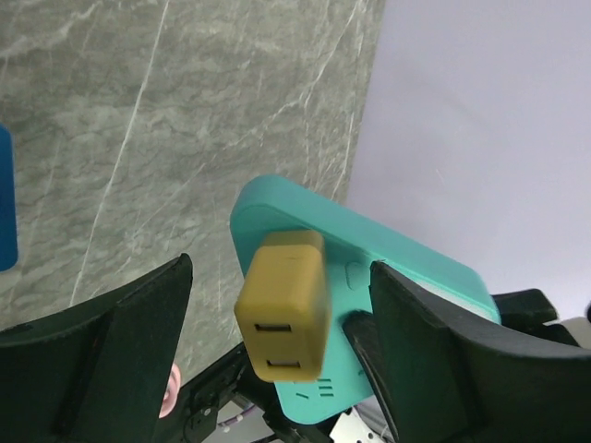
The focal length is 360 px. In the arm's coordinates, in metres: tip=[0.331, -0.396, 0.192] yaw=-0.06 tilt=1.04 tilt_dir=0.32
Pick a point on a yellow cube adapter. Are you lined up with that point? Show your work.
Yellow cube adapter: at (282, 309)
Going straight down, the gripper lands at: (247, 253)
Error right in the picture ≈ -0.028 m (measured in the arm's xy plane; from this camera angle, the point appears right of the landing spot)
Error up in the picture ≈ 0.009 m (measured in the arm's xy plane; from this camera angle, the point appears below the landing spot)
Picture right, in the arm's axes = (cos(yaw), sin(yaw)) = (cos(-0.06), sin(-0.06)) = (0.998, -0.060)
Picture up, in the arm's axes = (-sin(yaw), cos(yaw)) = (0.060, 0.998)
Move = error right × picture right + error up × picture up = -0.028 × (0.998, -0.060) + 0.009 × (0.060, 0.998) = (-0.027, 0.011) m
New position = tip + move = (0.331, -0.396) + (-0.027, 0.011) = (0.304, -0.385) m
Length of the move = √((-0.027)² + 0.011²) = 0.029 m
Lined up (within 0.02 m)? 0.029 ≥ 0.02, so no
